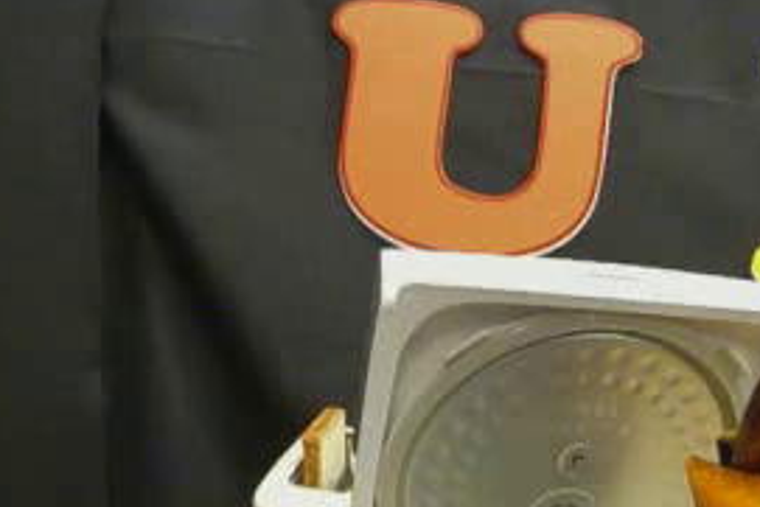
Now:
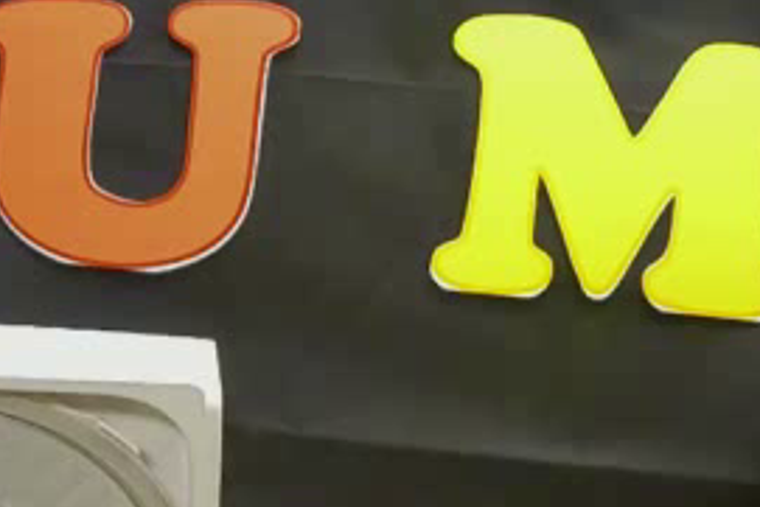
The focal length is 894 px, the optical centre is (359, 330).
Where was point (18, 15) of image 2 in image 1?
[369, 14]
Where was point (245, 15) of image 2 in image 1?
[591, 30]
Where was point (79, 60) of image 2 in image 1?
[433, 61]
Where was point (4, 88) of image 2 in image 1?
[355, 82]
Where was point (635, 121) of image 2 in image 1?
out of view
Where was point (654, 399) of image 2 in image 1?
out of view
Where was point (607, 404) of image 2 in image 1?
out of view
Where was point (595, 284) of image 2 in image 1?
out of view
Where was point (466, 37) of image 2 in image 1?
out of view
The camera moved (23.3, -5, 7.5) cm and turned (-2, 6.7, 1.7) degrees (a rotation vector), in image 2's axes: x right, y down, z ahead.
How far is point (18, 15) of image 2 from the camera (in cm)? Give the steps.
Match in image 1: (369, 14)
Lens distortion: too large to triangulate
Depth ≈ 78.5 cm
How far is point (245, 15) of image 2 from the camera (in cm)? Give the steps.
Match in image 1: (591, 30)
Lens distortion: too large to triangulate
Depth ≈ 77.7 cm
